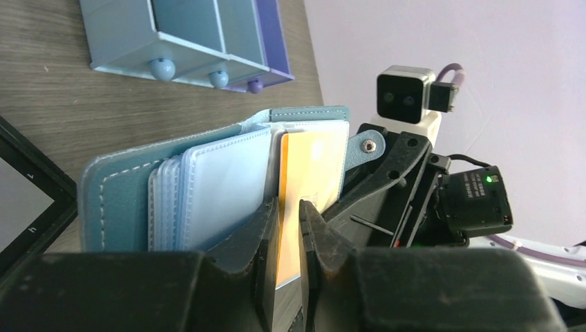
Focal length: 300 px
range offset the spot at pixel (533, 202) behind the spot at pixel (44, 169): 50.7 cm.
real distance the spot at pixel (374, 190) to the spot at pixel (249, 96): 28.8 cm.
the spot at pixel (87, 56) distance to camera: 22.0 cm.
measured depth of the spot at pixel (143, 34): 19.4 cm.
depth difference (the spot at pixel (249, 96) farther than the spot at pixel (374, 190)): 23.5 cm.
estimated depth of the spot at pixel (478, 142): 68.5 cm.
